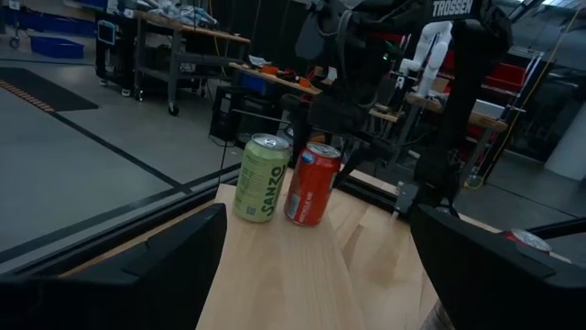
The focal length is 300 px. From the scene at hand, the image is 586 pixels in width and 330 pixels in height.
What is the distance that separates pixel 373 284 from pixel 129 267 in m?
0.461

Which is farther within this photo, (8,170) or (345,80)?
(8,170)

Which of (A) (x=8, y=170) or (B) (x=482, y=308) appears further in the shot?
(A) (x=8, y=170)

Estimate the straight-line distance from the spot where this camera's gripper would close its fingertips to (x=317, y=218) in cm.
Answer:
38.0

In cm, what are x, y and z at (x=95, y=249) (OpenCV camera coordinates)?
(-25.2, 10.4, 37.1)

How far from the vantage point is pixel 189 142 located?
2.973 m

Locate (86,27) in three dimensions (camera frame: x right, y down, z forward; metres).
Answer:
(-3.467, -2.339, 4.875)

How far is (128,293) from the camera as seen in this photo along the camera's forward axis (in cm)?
5.4

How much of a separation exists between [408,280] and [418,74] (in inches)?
96.07

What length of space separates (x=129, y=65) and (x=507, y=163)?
597.2 cm

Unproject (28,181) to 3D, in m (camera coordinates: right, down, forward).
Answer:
(-1.662, 0.083, 1.830)

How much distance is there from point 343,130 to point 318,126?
0.034m

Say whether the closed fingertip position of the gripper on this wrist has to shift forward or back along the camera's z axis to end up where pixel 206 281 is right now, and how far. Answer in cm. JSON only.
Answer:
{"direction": "back", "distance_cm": 2.0}

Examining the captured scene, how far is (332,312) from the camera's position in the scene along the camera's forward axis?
1.099 ft

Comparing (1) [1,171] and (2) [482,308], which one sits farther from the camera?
(1) [1,171]

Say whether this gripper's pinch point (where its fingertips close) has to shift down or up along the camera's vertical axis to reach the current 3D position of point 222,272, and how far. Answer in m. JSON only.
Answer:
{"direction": "down", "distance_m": 0.104}

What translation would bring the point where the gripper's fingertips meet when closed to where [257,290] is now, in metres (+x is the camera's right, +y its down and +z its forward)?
(-0.052, 0.120, 0.226)

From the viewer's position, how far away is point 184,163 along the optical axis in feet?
8.345

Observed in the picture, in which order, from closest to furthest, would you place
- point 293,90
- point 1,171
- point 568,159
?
point 1,171 → point 293,90 → point 568,159

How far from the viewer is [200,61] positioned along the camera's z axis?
374.8 centimetres

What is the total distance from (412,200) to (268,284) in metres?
0.464

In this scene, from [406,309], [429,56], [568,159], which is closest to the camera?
[406,309]

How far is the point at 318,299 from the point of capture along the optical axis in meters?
0.347

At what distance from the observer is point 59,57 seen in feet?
14.704

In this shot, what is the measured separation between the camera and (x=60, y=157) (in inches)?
84.82

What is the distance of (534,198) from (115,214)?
4.546 meters

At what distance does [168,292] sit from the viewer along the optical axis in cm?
6.8
